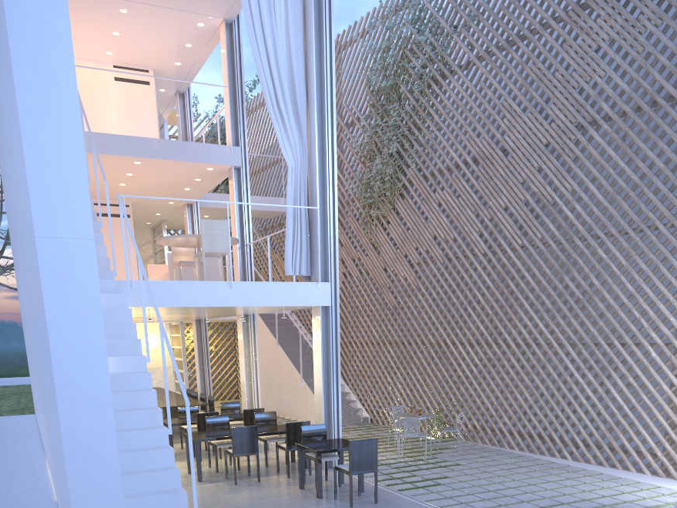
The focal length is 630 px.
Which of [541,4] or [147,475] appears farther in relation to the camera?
[541,4]

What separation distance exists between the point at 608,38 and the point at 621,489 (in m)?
3.08

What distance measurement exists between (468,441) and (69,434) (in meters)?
4.45

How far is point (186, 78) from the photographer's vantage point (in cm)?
805

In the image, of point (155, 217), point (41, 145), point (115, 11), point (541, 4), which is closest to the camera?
point (41, 145)

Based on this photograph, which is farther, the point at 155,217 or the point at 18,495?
the point at 155,217

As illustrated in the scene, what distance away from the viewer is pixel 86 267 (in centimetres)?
237

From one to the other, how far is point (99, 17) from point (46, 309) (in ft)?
16.2

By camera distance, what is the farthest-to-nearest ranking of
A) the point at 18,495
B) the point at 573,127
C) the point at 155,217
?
the point at 155,217
the point at 573,127
the point at 18,495

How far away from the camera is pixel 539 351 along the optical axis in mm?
5333

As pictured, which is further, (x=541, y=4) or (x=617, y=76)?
(x=541, y=4)

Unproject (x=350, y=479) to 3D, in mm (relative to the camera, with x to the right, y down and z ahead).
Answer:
(79, 1278, 3629)

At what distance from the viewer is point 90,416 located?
229 centimetres

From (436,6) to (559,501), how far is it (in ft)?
15.7

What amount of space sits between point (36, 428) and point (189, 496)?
4.37 meters

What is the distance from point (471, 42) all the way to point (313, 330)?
291 centimetres

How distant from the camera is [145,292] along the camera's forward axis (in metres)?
4.28

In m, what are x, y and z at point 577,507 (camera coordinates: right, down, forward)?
(1.42, 1.42, 3.52)

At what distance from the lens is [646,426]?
4504mm

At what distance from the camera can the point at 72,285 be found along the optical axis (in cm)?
234

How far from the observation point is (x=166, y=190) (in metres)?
7.59

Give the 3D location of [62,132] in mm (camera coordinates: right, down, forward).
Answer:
(-923, -375, 2404)

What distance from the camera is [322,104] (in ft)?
16.6
